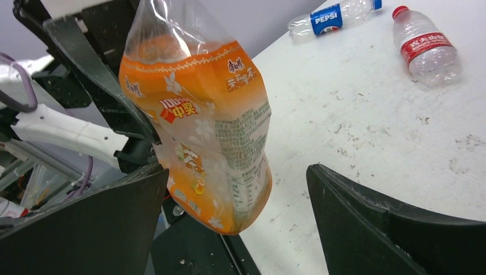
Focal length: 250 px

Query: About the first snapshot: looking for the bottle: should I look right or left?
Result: right
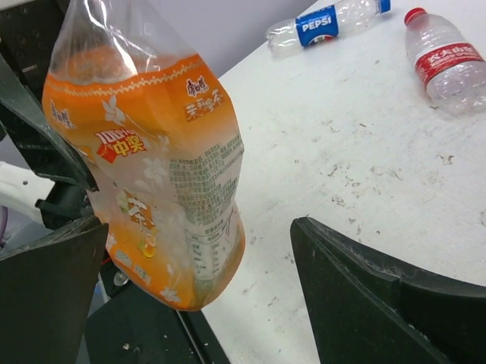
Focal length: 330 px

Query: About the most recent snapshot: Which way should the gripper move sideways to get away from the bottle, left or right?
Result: left
